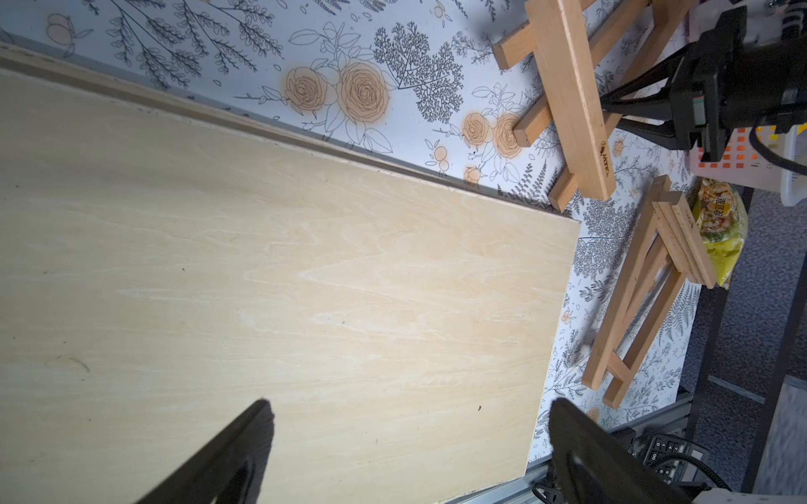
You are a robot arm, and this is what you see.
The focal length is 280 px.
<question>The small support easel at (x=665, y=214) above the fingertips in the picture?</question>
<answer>yes</answer>
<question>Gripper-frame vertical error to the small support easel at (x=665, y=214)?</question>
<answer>3.7 cm down</answer>
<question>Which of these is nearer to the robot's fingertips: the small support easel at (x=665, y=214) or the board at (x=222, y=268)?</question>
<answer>the board</answer>
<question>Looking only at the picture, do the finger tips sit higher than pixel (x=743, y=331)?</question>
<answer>no</answer>
